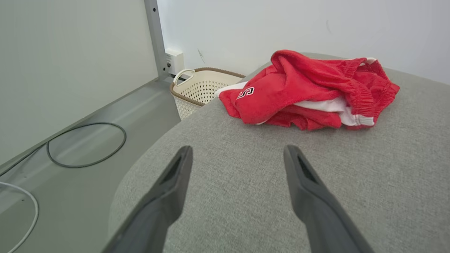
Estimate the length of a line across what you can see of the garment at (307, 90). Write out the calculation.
Real size ≈ 7.6 cm
Edges: (304, 129), (310, 58)
Size in the image = √((310 - 304)² + (129 - 58)²) = 71 px
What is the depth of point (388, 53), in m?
0.545
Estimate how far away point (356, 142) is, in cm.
23.8
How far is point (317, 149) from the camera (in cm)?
23.4
